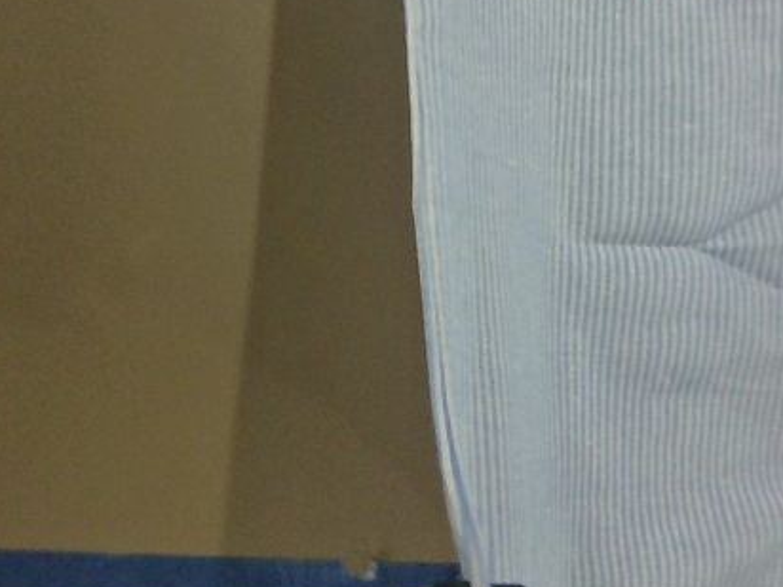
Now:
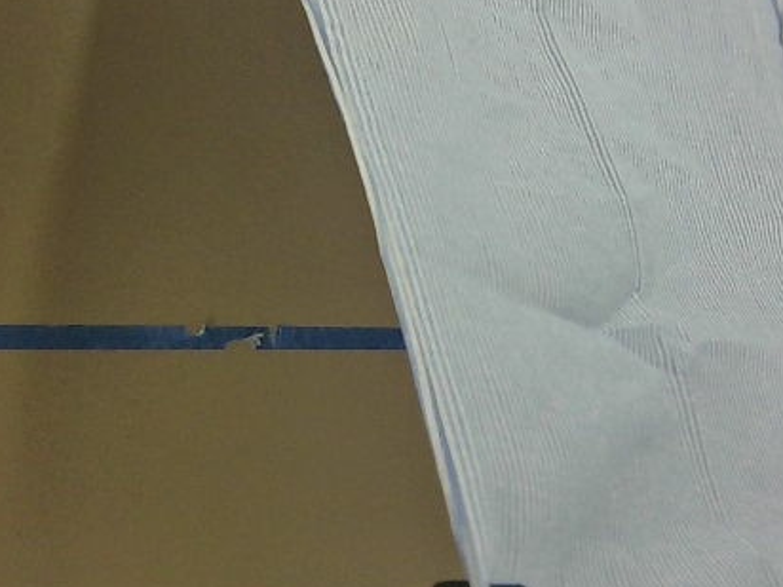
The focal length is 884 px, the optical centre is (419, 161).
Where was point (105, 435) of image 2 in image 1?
out of view
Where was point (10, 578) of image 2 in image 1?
out of view
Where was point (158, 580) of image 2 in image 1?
out of view
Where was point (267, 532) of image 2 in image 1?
out of view
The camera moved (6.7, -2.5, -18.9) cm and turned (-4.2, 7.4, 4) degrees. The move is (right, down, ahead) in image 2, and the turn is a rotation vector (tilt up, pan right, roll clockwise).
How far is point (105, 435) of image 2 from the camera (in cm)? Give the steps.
In image 1: out of view, so can't triangulate
Depth ≈ 39.0 cm
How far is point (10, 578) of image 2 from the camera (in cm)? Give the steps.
In image 1: out of view, so can't triangulate
Depth ≈ 37.6 cm
